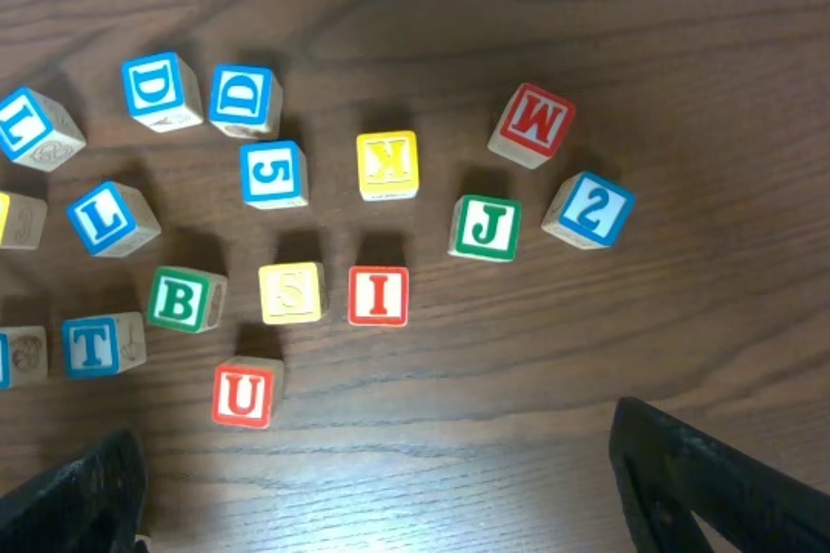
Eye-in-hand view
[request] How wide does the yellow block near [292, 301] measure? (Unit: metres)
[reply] It's about 0.030 m across.
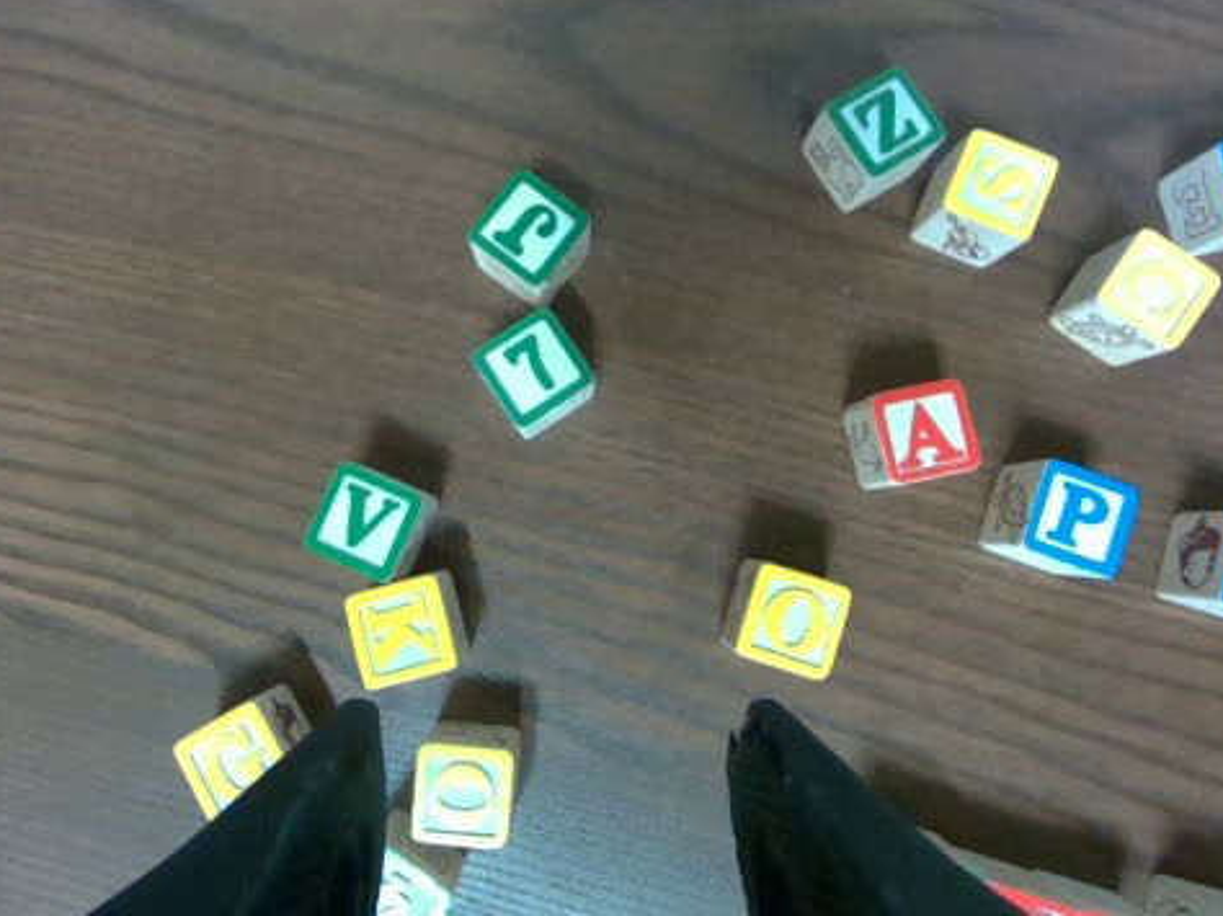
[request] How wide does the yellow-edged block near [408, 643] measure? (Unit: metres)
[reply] It's about 0.033 m across.
